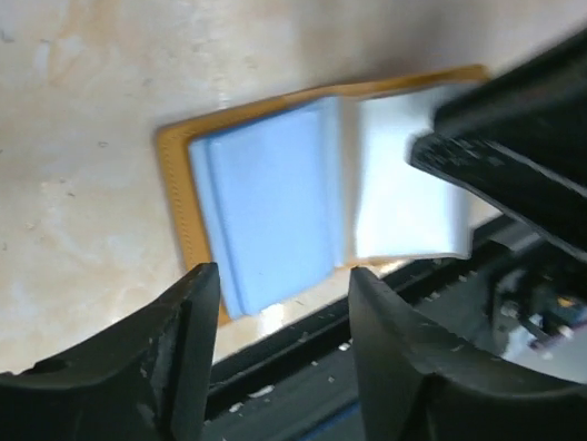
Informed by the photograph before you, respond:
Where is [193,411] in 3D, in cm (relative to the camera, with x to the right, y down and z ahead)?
(-2.3, 4.5, 11.2)

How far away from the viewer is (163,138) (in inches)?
7.39

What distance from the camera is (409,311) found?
0.11m

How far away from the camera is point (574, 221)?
174 millimetres

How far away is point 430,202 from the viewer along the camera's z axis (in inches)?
9.72

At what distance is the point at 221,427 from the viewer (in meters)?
0.28

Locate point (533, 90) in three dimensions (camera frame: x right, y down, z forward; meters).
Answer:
(0.079, -0.043, 0.160)

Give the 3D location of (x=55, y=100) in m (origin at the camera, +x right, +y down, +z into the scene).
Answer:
(-0.083, -0.041, 0.163)

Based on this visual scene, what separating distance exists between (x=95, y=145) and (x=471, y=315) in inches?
11.92

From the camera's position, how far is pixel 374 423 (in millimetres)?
107

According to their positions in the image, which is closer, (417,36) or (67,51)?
(67,51)

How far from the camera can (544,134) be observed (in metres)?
0.17

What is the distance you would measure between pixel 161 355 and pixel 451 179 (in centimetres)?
15.3

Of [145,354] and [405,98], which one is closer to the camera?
[145,354]

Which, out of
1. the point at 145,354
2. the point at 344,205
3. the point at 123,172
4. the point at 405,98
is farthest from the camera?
the point at 344,205

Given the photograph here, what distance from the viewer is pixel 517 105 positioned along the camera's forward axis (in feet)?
0.54

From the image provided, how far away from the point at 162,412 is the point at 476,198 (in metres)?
0.27

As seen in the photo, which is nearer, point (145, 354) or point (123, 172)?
point (145, 354)

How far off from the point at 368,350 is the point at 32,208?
135 millimetres

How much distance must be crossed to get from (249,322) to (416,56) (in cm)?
16.0

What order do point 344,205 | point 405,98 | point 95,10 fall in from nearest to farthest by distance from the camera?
1. point 95,10
2. point 405,98
3. point 344,205

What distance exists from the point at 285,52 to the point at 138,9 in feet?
0.20

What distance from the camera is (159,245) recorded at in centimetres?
20.9
